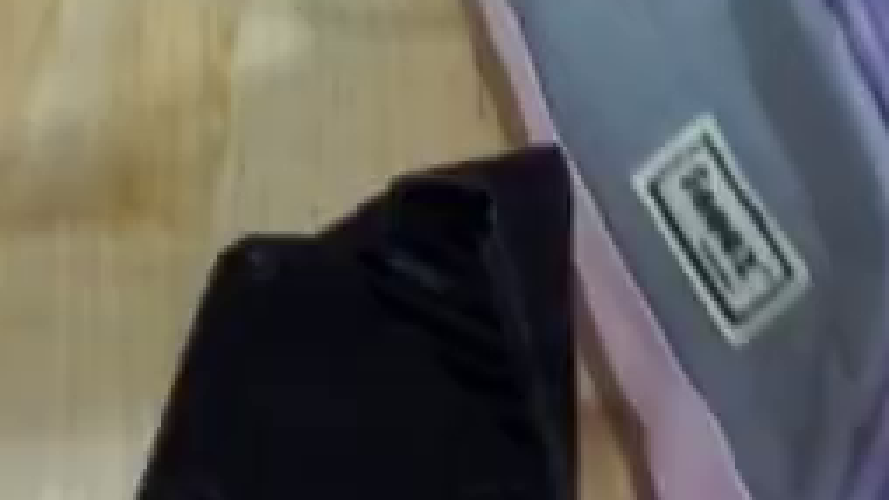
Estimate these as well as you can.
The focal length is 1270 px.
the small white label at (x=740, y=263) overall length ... 0.039 m.
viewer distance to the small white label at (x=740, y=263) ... 0.225 m.
